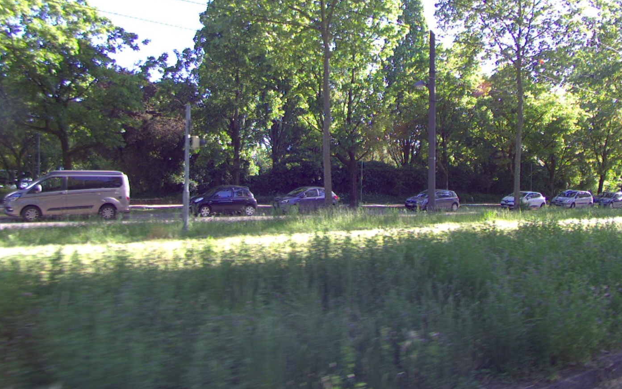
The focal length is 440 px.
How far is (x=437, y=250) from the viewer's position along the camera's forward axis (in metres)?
5.31

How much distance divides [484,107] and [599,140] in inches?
779

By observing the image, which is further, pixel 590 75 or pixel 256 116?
pixel 590 75

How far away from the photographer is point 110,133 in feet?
71.9

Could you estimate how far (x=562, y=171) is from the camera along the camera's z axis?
56.4 metres

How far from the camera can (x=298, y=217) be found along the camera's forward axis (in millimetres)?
14369

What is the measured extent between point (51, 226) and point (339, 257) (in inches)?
375

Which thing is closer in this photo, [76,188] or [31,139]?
[76,188]

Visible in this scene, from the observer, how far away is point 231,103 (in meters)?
24.6

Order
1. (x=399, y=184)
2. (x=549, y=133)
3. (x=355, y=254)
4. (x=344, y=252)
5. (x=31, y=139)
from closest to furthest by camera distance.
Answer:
(x=344, y=252) → (x=355, y=254) → (x=31, y=139) → (x=549, y=133) → (x=399, y=184)

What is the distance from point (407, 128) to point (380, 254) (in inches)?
1311

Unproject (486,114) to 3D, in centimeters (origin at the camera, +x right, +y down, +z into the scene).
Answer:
(1298, -571, 3293)

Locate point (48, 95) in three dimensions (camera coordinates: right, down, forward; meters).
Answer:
(-13.45, -4.84, 21.80)

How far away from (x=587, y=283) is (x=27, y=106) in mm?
21962

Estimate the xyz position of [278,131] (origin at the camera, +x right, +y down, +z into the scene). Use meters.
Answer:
(-2.91, -5.31, 38.45)

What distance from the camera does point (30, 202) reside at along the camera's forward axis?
17619 mm

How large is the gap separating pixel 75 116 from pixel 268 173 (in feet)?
52.9

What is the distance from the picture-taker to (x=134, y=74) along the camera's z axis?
22.1 m

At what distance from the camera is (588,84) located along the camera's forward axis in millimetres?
28325

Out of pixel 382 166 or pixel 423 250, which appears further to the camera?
pixel 382 166

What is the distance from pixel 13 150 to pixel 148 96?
11.6 metres

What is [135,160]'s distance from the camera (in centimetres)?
3147

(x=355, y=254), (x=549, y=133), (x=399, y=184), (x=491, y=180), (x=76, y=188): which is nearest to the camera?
(x=355, y=254)
